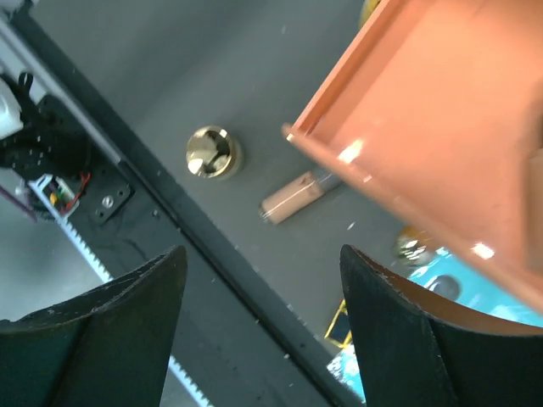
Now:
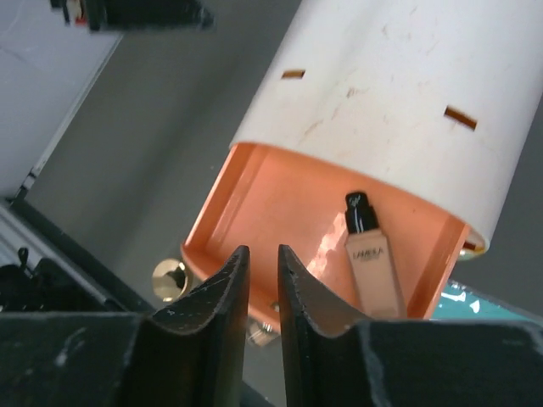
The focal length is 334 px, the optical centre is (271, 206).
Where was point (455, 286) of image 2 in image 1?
hidden
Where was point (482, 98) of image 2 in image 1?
out of view
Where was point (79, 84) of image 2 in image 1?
out of view
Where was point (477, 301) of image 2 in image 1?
out of view
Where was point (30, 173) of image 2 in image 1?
out of view
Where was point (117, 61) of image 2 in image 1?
out of view
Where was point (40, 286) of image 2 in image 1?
[43, 125]
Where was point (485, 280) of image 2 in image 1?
out of view
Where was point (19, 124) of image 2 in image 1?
out of view
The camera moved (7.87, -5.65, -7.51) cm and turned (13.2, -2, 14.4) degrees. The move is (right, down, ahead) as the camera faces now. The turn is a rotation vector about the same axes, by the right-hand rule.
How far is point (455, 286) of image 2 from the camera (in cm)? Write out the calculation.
In image 1: hidden, so can't triangulate
Depth ≈ 39.6 cm
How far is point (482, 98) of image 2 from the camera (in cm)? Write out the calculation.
In image 1: out of view, so can't triangulate
Depth ≈ 20.5 cm
